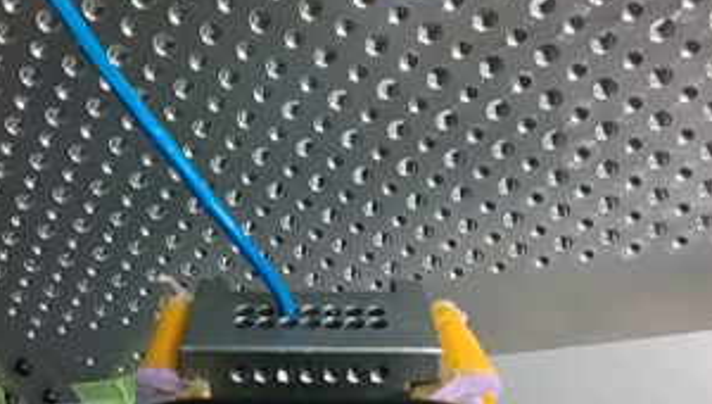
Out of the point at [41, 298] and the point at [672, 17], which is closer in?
The closer one is the point at [672, 17].

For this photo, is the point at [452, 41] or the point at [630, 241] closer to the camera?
Looks like the point at [452, 41].

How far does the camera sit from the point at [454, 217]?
That's 33.1 centimeters.

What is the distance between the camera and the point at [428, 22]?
I'd estimate 27.0 centimeters.

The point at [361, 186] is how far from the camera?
About 32.0 centimeters from the camera.

